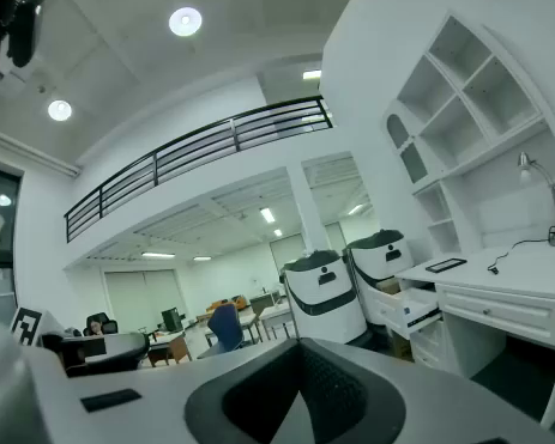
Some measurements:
If I'm looking through this camera, how far away is the drawer at (x=414, y=304)? About 0.84 meters
